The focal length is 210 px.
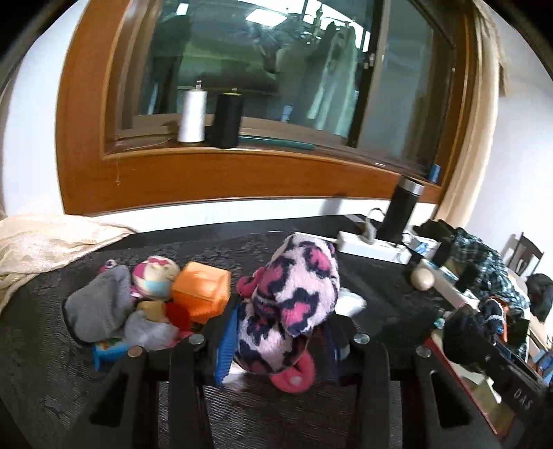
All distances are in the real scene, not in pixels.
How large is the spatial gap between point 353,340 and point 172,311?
19.8 centimetres

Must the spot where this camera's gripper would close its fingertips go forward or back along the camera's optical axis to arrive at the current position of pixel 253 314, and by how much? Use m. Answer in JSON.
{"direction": "back", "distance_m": 0.028}

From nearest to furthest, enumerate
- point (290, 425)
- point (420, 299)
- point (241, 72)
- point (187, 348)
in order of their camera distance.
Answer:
point (187, 348)
point (290, 425)
point (420, 299)
point (241, 72)

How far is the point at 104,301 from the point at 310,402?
0.754 feet

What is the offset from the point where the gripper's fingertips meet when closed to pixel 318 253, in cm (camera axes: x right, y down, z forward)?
(1.9, -2.9, -2.8)

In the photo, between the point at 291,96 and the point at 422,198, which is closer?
the point at 291,96

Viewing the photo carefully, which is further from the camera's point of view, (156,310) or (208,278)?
(208,278)

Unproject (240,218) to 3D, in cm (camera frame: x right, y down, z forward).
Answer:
(-8.9, -5.5, 47.1)

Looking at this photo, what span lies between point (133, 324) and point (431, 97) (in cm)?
144.5

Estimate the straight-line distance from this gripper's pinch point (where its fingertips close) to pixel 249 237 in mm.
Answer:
279

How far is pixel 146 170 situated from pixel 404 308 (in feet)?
1.712

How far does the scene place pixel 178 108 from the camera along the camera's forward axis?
396 millimetres

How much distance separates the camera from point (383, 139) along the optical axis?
0.722m

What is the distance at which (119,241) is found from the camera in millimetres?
326

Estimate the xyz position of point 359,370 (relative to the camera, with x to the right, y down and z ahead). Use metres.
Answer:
(0.029, 0.045, 0.062)

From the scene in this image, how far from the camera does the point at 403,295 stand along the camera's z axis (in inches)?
13.85

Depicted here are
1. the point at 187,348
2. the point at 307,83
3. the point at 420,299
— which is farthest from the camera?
the point at 307,83

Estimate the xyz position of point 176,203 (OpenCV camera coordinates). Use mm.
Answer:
(-204, -76, 379)

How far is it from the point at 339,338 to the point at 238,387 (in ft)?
0.540

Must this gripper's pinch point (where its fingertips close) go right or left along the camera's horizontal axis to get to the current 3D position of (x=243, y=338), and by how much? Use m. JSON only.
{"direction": "left", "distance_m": 0.018}

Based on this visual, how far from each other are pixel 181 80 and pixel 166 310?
58.2cm

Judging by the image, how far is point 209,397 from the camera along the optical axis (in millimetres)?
162

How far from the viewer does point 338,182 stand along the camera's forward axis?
0.558 meters

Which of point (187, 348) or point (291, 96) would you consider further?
point (291, 96)

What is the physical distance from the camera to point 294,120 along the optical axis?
0.672 metres

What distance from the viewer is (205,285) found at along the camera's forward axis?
0.747 ft

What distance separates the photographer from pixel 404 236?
0.613 meters
